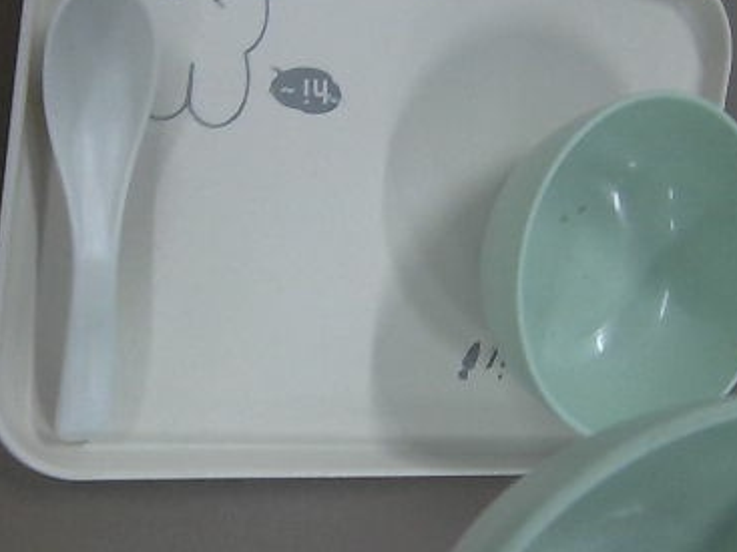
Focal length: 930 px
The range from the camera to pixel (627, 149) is 0.380 meters.
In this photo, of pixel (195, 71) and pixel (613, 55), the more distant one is pixel (613, 55).
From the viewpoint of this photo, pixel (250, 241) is 0.338 meters away.
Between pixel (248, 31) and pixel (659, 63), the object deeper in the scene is pixel (659, 63).
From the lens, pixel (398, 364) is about 0.376 meters away.
